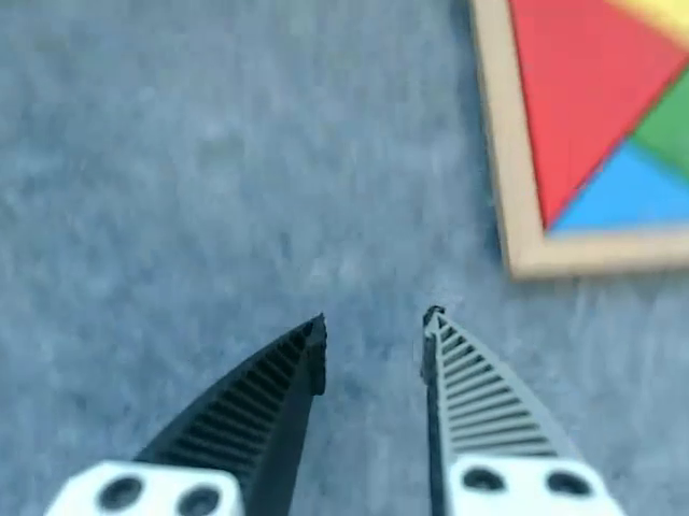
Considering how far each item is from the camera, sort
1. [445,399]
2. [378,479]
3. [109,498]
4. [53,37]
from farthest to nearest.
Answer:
[53,37] > [378,479] > [445,399] > [109,498]

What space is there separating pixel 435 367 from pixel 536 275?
0.140ft

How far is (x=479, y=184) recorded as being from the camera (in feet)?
0.455

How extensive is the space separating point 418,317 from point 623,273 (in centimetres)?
5.7

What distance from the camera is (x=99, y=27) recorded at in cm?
15.6

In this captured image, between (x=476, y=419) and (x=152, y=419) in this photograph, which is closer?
(x=476, y=419)

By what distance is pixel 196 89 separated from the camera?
0.150m

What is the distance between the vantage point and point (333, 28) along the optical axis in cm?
15.0

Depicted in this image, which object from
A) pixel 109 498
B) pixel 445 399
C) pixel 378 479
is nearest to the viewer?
pixel 109 498

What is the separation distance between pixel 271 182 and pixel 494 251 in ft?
0.219

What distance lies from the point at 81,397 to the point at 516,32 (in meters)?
0.159

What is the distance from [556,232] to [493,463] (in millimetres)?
72

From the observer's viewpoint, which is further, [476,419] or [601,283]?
[601,283]

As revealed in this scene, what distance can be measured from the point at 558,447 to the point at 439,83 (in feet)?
0.343

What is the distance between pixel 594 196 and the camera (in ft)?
0.420

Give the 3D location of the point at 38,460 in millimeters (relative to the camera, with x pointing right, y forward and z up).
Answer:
(-84, 133, -56)

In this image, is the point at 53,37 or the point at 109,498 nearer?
the point at 109,498

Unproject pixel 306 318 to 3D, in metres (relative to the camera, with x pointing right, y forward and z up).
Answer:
(-0.011, 0.135, -0.017)

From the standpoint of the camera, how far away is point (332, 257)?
0.138 metres

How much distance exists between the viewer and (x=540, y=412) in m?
0.089

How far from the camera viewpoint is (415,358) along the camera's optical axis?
5.19 inches

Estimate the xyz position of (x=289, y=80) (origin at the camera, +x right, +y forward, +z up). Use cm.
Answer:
(-1.7, 14.8, 5.4)

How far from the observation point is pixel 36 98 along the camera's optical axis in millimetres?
153
